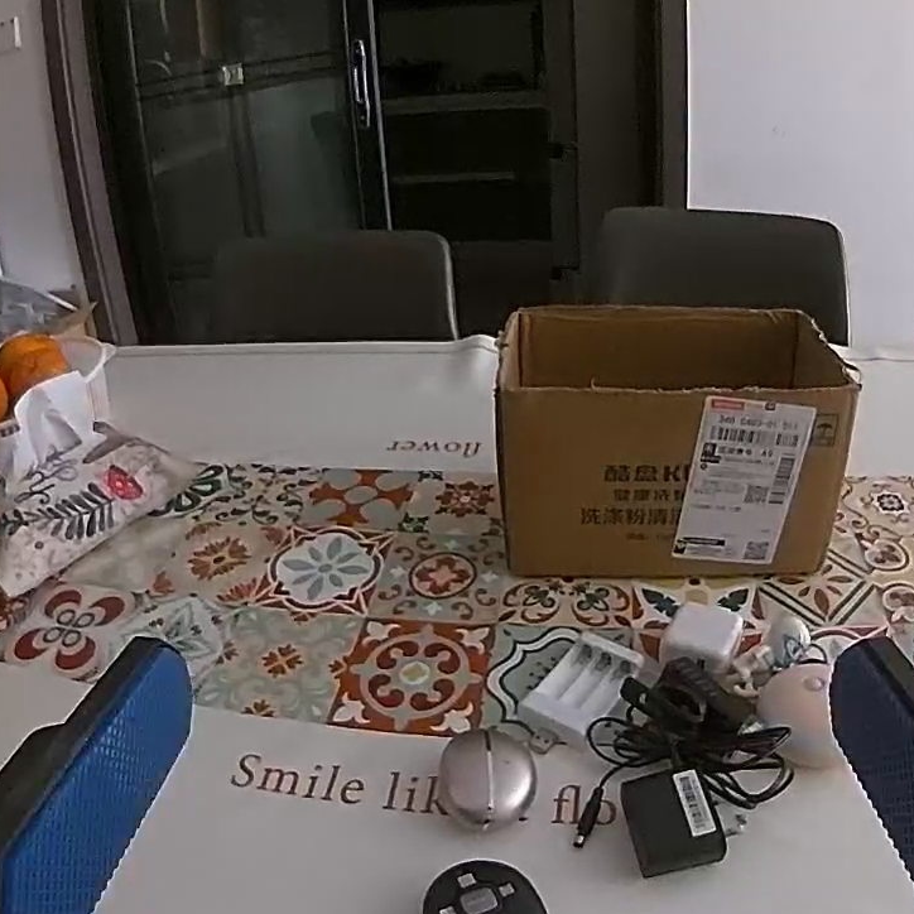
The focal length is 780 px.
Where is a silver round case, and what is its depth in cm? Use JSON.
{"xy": [489, 779], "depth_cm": 37.5}
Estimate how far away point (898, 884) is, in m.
0.315
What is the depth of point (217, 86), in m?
1.739
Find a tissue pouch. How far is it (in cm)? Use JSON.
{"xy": [66, 495], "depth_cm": 57.7}
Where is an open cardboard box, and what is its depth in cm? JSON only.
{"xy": [672, 438], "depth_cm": 48.0}
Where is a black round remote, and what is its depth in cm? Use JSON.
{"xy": [485, 912], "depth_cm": 30.7}
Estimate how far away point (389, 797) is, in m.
0.396
